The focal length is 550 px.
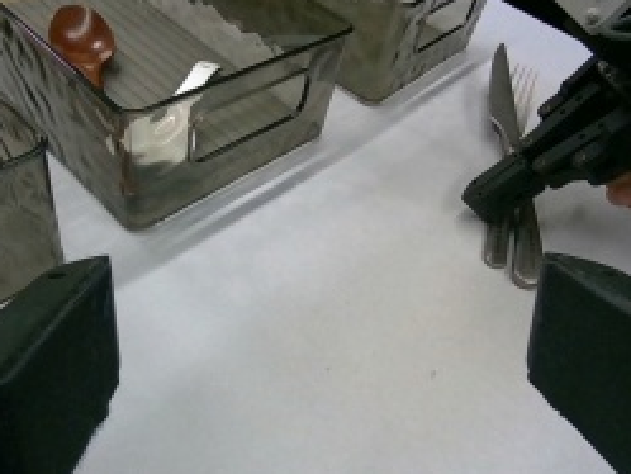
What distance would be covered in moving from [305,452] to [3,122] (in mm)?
187

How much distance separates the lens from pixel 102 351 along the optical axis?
8.8 centimetres

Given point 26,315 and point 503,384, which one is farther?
point 503,384

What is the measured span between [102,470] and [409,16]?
1.006ft

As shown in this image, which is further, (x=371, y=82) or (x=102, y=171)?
(x=371, y=82)

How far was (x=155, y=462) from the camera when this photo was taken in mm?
207

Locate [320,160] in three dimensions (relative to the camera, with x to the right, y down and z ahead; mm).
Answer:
(2, -48, 348)

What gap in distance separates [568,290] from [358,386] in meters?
0.17

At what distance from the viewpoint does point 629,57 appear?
0.847 ft

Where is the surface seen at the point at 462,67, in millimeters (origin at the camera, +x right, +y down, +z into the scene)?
(121, -140, 465)

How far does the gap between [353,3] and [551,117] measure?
14.4 cm

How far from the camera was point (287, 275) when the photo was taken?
283 mm

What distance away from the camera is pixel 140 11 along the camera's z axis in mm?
421

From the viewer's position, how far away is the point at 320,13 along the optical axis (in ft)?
1.06

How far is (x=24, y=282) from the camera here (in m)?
0.24

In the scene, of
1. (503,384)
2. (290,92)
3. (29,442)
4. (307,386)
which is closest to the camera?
(29,442)

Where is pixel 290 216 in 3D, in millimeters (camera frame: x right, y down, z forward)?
(-15, -11, 310)

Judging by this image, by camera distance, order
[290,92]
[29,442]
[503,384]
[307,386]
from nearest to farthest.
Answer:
[29,442] → [307,386] → [503,384] → [290,92]

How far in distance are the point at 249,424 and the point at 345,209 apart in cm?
14.3

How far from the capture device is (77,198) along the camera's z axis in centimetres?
28.6

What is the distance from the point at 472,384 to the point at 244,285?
11.9 centimetres

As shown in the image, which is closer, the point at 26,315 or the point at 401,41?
the point at 26,315

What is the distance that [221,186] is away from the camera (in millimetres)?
308
